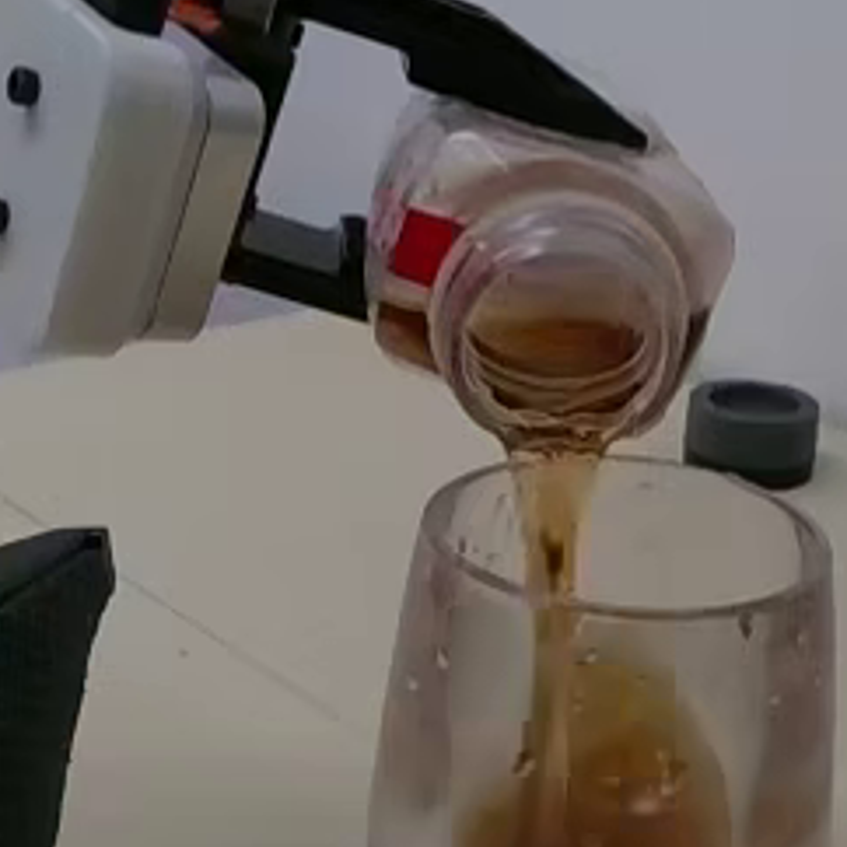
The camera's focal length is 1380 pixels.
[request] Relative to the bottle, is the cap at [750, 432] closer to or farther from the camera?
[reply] farther
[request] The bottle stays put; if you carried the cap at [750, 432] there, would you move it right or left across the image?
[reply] left
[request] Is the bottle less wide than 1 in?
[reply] no
